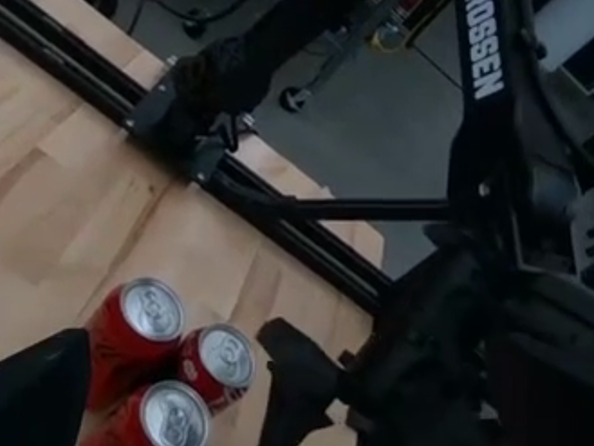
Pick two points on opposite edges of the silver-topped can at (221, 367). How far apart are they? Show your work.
Real span ≈ 6.0 cm
Edge pixels: (189, 333), (244, 391)
Span in the image = √((244 - 189)² + (391 - 333)²) = 80 px
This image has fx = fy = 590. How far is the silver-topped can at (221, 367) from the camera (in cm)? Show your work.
Depth = focal length · real span / span in the image = 590 · 6.0 / 80 = 44.2 cm
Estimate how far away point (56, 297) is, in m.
0.539
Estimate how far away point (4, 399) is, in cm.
7.5
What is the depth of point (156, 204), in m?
0.687
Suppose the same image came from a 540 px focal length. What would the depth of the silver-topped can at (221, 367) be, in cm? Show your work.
Depth = focal length · real span / span in the image = 540 · 6.0 / 80 = 40.5 cm
